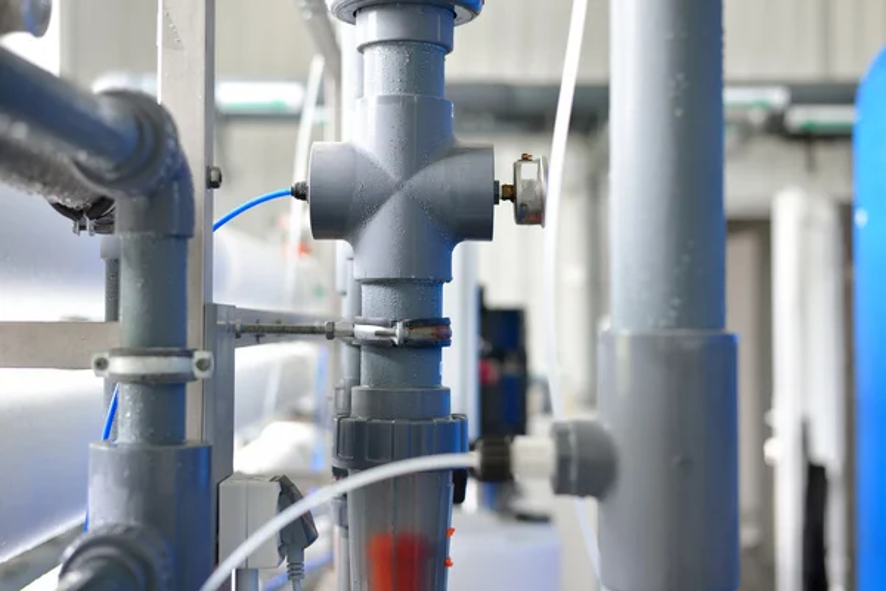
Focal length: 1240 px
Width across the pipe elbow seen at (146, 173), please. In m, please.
Roughly 0.073 metres.
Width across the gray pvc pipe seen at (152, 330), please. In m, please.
Roughly 0.046 metres.
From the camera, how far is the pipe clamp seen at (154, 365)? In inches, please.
Approximately 34.1 inches.
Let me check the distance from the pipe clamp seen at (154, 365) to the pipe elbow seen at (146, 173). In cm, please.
13.4 centimetres or so.
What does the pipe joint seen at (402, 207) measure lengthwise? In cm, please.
15.2 centimetres end to end.
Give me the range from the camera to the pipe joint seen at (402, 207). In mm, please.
It's 1035 millimetres away.
